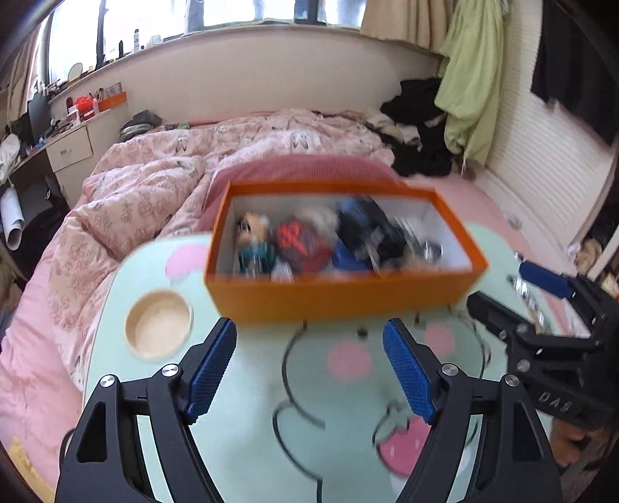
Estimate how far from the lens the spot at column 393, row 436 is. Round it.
The spot at column 393, row 436 is at a depth of 0.13 m.

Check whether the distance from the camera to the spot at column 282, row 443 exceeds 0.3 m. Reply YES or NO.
NO

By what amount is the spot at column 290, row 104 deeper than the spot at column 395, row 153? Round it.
The depth gap between the spot at column 395, row 153 and the farther spot at column 290, row 104 is 0.21 m.

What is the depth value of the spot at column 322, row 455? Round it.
From where the picture was taken, the spot at column 322, row 455 is about 0.12 m away.

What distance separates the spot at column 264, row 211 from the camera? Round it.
The camera sees the spot at column 264, row 211 at a depth of 0.25 m.

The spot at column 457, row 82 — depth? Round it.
Relative to the camera, the spot at column 457, row 82 sits at a depth of 0.64 m.

